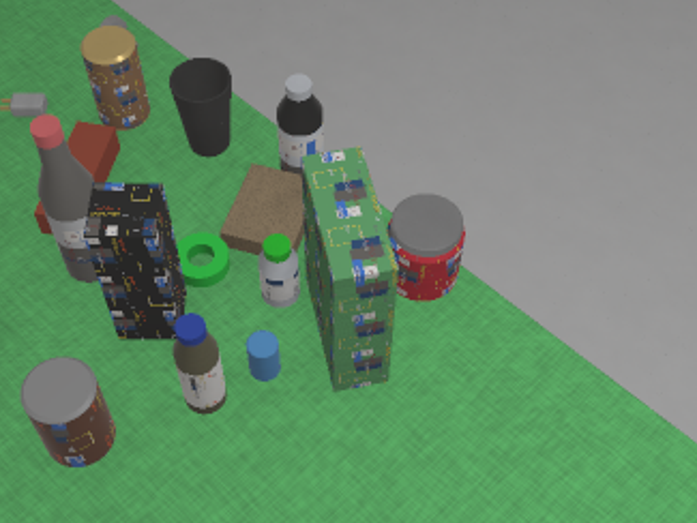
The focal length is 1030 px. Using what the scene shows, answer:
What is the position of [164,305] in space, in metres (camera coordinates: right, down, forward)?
(-0.196, 0.047, 1.084)

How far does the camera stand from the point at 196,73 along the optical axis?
1260 millimetres

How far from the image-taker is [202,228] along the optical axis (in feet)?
4.049

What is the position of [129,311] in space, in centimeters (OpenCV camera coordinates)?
(-23.4, 5.4, 109.5)

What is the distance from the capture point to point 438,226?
1.113 m

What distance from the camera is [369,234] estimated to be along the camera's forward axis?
0.962m

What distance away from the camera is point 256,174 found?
4.091ft

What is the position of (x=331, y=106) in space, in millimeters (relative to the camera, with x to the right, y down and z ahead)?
(-38, -331, 2226)

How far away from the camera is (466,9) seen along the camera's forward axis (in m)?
2.403

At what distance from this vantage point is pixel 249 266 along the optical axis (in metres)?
1.202

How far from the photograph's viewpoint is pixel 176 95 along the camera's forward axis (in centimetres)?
121.1

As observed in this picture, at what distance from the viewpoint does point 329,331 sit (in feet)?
3.425
